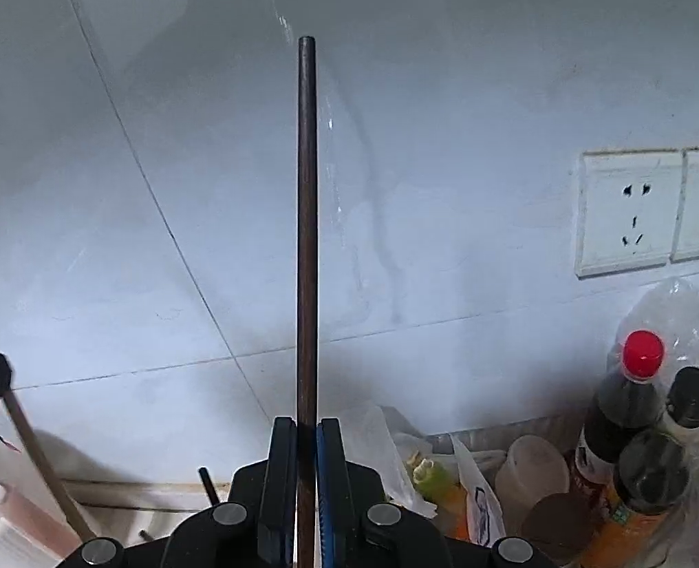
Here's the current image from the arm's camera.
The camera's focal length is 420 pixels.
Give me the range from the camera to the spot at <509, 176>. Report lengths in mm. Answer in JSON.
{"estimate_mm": 239}
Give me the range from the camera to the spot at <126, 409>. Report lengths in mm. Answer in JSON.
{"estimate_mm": 365}
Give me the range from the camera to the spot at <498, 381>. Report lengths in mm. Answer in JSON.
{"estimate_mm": 337}
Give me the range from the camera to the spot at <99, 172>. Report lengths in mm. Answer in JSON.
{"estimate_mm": 233}
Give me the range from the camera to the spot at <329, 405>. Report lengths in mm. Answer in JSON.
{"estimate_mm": 351}
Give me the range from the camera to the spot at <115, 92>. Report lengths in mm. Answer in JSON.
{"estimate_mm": 206}
